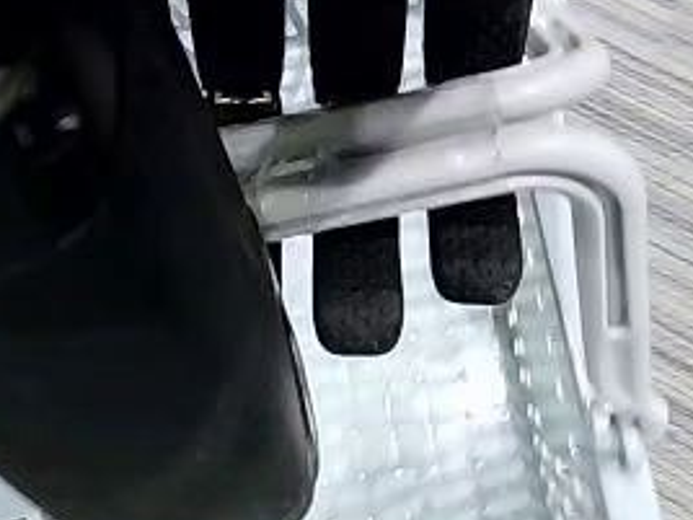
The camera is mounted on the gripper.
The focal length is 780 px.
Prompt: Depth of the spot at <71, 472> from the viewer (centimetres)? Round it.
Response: 7 centimeters from the camera.

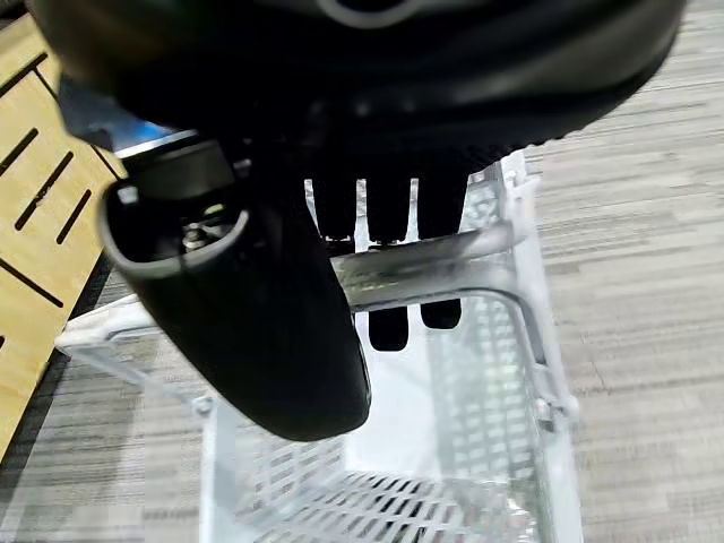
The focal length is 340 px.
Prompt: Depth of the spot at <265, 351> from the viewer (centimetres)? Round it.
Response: 6 centimeters from the camera.

